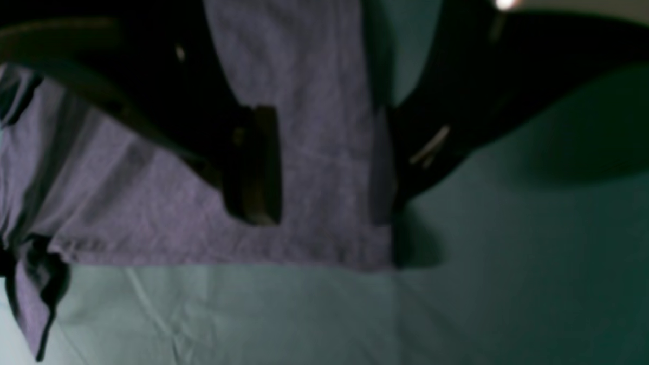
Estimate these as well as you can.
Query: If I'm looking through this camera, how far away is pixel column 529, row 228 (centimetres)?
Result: About 12.1 centimetres
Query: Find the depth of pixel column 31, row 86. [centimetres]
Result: About 40.8 centimetres
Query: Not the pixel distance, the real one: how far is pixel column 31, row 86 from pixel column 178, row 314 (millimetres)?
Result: About 442 millimetres
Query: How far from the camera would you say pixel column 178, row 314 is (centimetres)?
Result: About 21.9 centimetres
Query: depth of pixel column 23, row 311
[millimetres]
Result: About 332 millimetres
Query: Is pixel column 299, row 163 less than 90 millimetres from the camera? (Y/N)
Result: N
